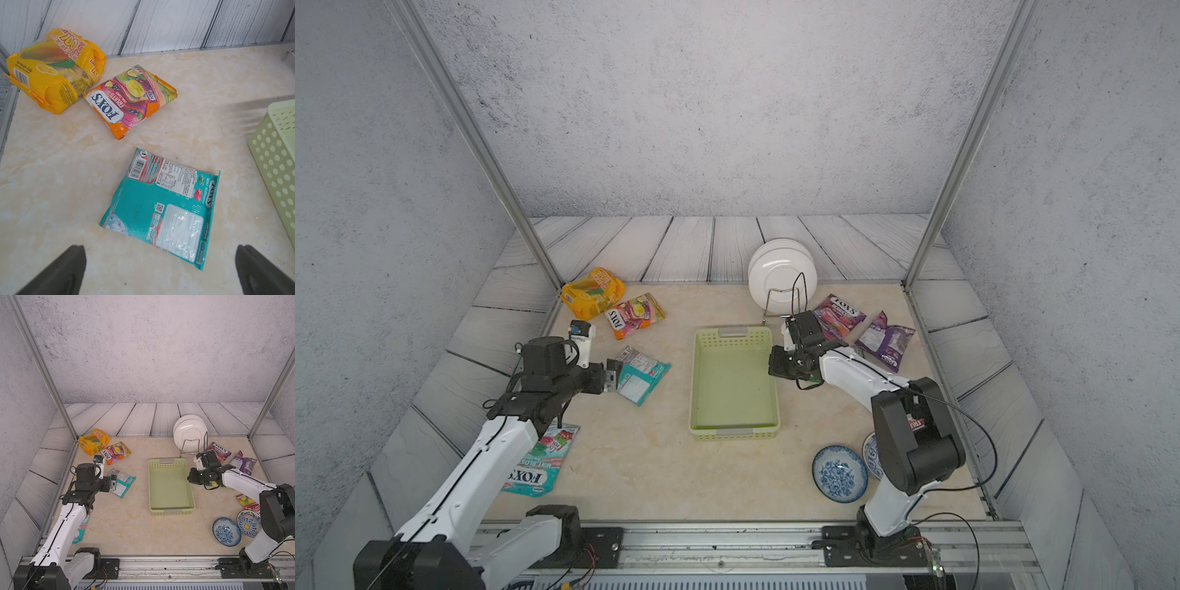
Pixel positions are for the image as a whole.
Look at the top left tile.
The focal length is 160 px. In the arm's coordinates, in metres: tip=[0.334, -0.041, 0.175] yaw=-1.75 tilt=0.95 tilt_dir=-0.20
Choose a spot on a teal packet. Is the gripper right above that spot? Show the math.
Teal packet: pixel (159, 206)
Spot straight below the gripper: (153, 249)
Gap right in the picture ≈ 0.009 m
Gap up in the picture ≈ 0.053 m
Picture right, in the arm's axes = (cos(yaw), sin(yaw)) = (cos(-1.75), sin(-1.75)) = (-0.178, -0.984)
Picture up, in the arm's axes = (-sin(yaw), cos(yaw)) = (0.984, -0.178)
Move = gap right × picture right + gap up × picture up = 0.009 × (-0.178, -0.984) + 0.053 × (0.984, -0.178) = (0.051, -0.018) m
New position = tip + move = (0.334, -0.041) + (0.051, -0.018) = (0.385, -0.059) m
Distance to move = √(0.051² + (-0.018)²) = 0.054 m
Lined up (within 0.02 m)? 0.054 ≥ 0.02, so no
